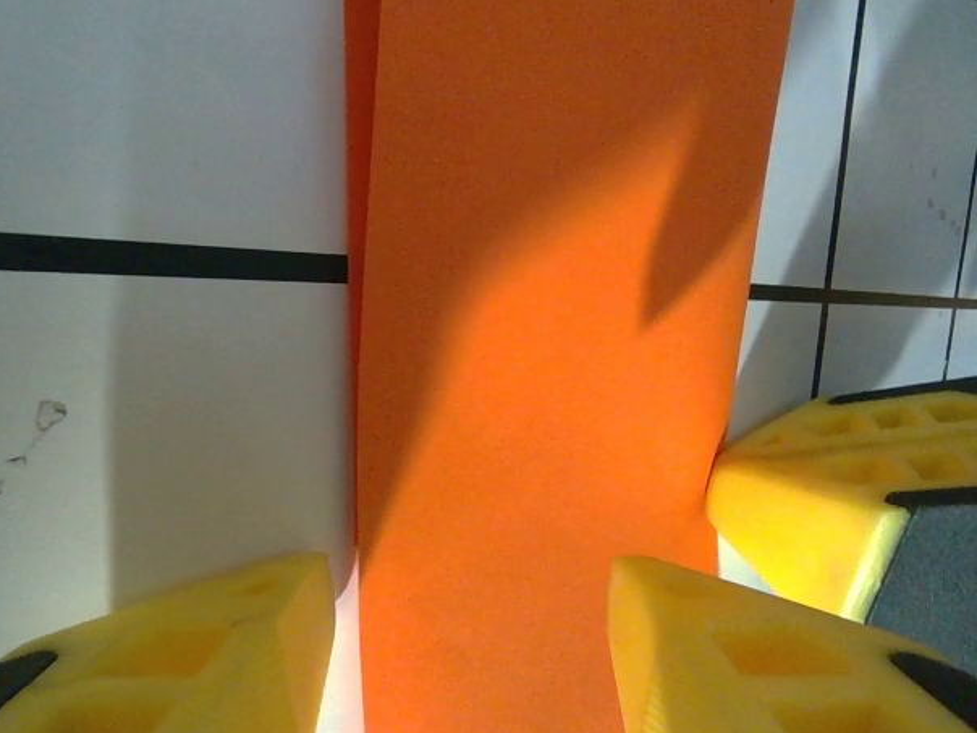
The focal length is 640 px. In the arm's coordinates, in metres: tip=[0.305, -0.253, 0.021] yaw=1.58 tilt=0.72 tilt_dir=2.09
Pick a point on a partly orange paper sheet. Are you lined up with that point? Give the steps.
Partly orange paper sheet: at (573, 114)
Where the gripper would land if lowered vertically: (423, 559)
Offset right in the image ≈ 0.027 m
Offset up in the image ≈ 0.071 m
Image right, in the arm's axes = (cos(yaw), sin(yaw)) = (cos(1.58), sin(1.58)) = (-0.009, 1.000)
Image up, in the arm's axes = (-sin(yaw), cos(yaw)) = (-1.000, -0.009)
Move = offset right × image right + offset up × image up = 0.027 × (-0.009, 1.000) + 0.071 × (-1.000, -0.009) = (-0.071, 0.026) m
New position = tip + move = (0.305, -0.253) + (-0.071, 0.026) = (0.234, -0.227) m
Distance to move = √((-0.071)² + 0.026²) = 0.076 m
Lined up (within 0.02 m)? 0.076 ≥ 0.02, so no
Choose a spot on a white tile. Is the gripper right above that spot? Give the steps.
White tile: at (130, 99)
Where the gripper would land if lowered vertically: (423, 559)
Offset right in the image ≈ -0.038 m
Offset up in the image ≈ 0.065 m
Image right, in the arm's axes = (cos(yaw), sin(yaw)) = (cos(1.58), sin(1.58)) = (-0.009, 1.000)
Image up, in the arm's axes = (-sin(yaw), cos(yaw)) = (-1.000, -0.009)
Move = offset right × image right + offset up × image up = -0.038 × (-0.009, 1.000) + 0.065 × (-1.000, -0.009) = (-0.065, -0.039) m
New position = tip + move = (0.305, -0.253) + (-0.065, -0.039) = (0.240, -0.292) m
Distance to move = √((-0.065)² + (-0.039)²) = 0.076 m
Lined up (within 0.02 m)? 0.076 ≥ 0.02, so no
